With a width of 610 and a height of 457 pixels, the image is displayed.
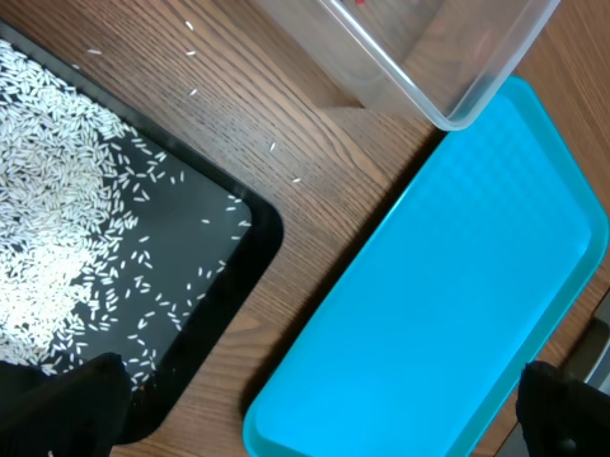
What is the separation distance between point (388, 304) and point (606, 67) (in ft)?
1.15

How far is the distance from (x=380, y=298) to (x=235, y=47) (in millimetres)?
241

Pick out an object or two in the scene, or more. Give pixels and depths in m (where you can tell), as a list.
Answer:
- clear tub [450,64]
- black tray [210,292]: 0.307 m

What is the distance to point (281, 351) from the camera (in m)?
0.35

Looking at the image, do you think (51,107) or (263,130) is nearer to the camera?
(51,107)

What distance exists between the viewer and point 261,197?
28.4 centimetres

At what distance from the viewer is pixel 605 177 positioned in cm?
47.4

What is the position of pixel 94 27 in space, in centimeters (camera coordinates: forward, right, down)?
(24.1, -12.0, -11.6)

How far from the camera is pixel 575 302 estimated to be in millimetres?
516

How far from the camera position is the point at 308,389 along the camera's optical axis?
37.1cm

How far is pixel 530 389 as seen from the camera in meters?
0.09

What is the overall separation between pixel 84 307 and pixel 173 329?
6.0 cm

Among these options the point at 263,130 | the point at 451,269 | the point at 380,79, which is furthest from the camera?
the point at 451,269

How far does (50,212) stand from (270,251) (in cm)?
13.6

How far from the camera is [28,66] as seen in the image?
0.23 metres

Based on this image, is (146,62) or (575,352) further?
(575,352)

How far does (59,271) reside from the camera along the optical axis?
0.26 m

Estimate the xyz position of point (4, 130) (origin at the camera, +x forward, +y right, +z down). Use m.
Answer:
(0.235, -0.166, -0.055)
